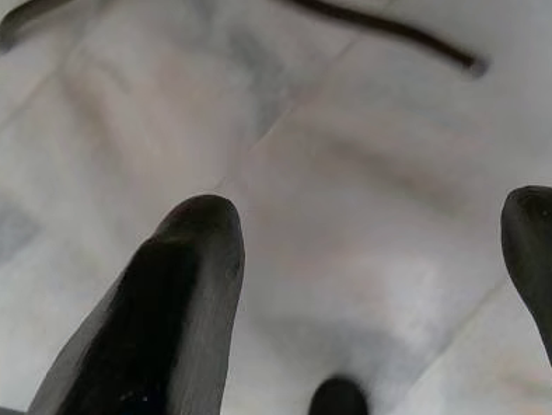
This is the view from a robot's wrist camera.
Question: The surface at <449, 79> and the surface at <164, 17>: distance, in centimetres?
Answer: 37.8 cm

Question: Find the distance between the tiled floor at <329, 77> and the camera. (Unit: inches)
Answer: 26.9 in

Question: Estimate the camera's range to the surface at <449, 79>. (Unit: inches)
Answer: 26.2 in

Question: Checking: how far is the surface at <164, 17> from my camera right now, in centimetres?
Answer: 74.4 cm

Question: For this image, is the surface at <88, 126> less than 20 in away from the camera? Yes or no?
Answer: no

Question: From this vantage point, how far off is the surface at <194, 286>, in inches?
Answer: 2.7 in

